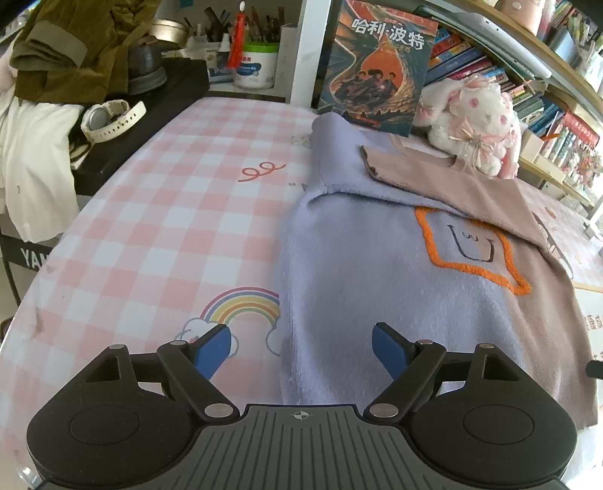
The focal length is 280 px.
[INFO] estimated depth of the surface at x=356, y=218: 10.2 in.
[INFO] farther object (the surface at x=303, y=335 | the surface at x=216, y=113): The surface at x=216, y=113.
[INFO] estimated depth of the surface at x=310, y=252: 8.9 in.
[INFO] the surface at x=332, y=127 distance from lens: 13.0 in.
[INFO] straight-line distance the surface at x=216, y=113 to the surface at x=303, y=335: 15.3 in.
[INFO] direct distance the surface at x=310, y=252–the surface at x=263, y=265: 1.5 in.
